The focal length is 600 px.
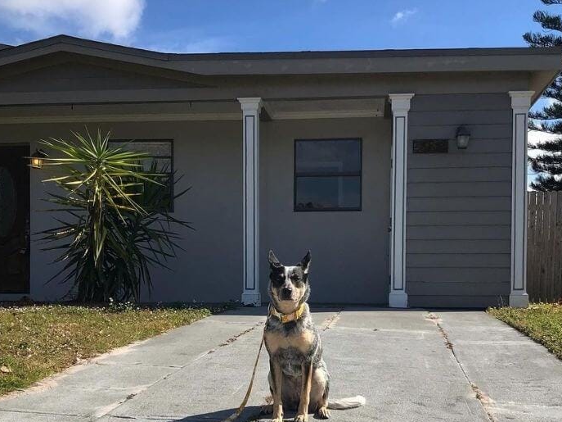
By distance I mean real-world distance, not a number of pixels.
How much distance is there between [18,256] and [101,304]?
338 centimetres

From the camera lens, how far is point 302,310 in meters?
3.43

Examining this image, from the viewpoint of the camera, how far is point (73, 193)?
8907 millimetres

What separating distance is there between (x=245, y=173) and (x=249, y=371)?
4.34 meters

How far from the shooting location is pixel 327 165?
399 inches

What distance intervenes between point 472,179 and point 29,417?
6.65m

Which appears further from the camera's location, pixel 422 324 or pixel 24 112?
pixel 24 112

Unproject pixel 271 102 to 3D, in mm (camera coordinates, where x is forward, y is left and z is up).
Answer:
(9035, 146, 1629)

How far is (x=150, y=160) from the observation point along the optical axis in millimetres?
10425

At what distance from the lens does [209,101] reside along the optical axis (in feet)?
29.5

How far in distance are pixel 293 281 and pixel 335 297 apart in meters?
6.75

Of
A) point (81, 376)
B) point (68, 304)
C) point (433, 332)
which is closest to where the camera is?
point (81, 376)

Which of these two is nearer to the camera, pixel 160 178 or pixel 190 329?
pixel 190 329

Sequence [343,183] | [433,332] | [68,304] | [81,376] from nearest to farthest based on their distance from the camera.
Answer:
[81,376] → [433,332] → [68,304] → [343,183]

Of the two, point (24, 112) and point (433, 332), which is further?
point (24, 112)

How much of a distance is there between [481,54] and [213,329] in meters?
5.11

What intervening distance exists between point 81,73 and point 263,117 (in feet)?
9.39

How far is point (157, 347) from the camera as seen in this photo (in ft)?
19.2

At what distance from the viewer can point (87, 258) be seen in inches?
326

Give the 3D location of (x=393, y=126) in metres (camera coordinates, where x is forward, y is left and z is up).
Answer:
(8.78, -1.64, 1.23)

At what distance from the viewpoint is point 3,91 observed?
9186 mm

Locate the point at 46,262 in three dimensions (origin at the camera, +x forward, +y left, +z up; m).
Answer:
(10.46, 4.04, -0.89)

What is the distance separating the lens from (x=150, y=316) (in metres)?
7.44
